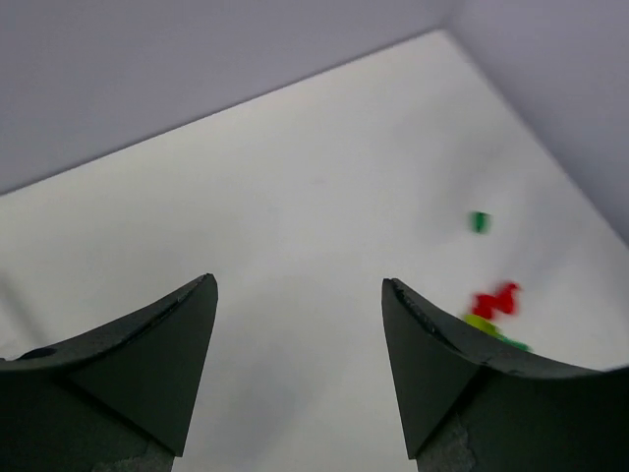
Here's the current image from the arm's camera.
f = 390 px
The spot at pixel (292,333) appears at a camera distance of 40.4 cm.
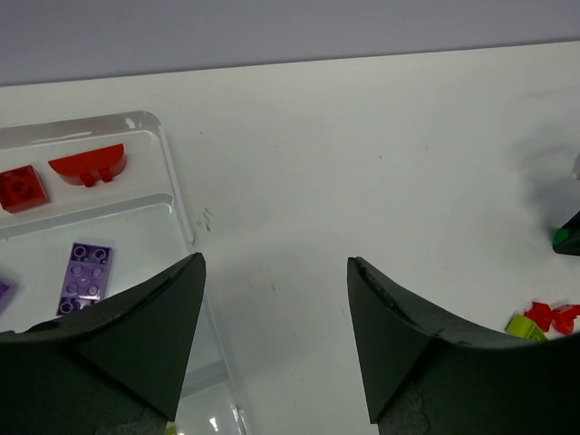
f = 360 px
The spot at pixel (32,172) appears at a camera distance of 30.9 cm.
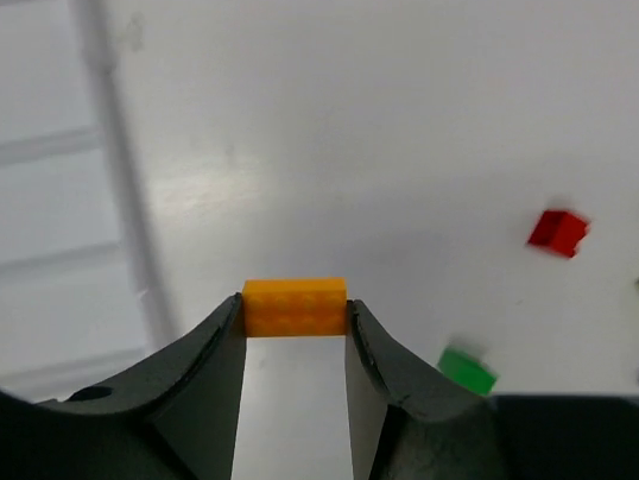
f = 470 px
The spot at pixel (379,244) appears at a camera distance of 35.0 cm.
